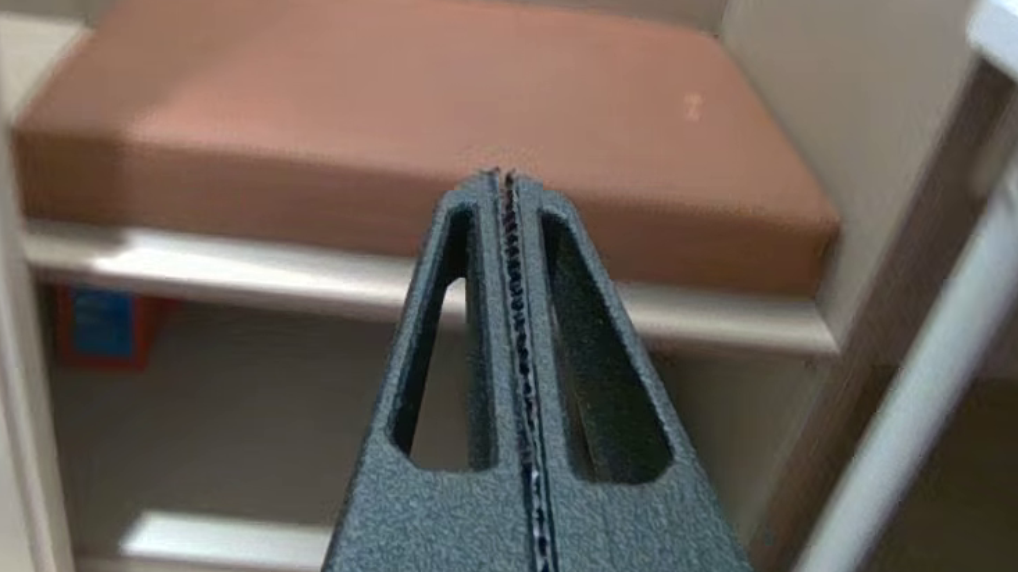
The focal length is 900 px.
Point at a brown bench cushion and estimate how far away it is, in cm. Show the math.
Pixel: (277, 104)
Edge pixels: (46, 83), (803, 162)
Size in the image = √((803 − 46)² + (162 − 83)²) = 761 px
Real size ≈ 67.3 cm
Distance from the camera = focal length × real size ÷ size in the image = 900 × 67.3 ÷ 761 = 79.6 cm
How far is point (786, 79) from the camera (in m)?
0.889
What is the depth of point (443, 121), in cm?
78.7
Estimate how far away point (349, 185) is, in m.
0.726
